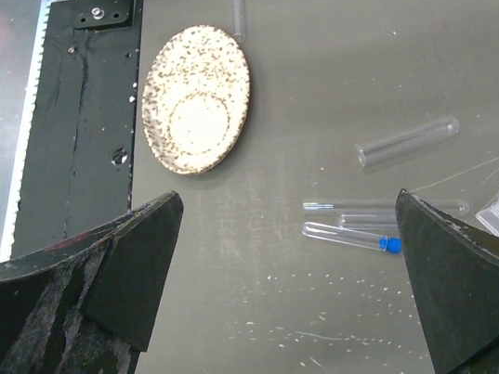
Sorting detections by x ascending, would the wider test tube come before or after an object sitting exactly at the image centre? After.
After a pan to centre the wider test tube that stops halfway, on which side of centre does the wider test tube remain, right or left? Right.
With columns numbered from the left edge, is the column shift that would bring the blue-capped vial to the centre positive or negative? Negative.
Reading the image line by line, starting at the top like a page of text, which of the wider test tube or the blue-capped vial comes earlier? The wider test tube.
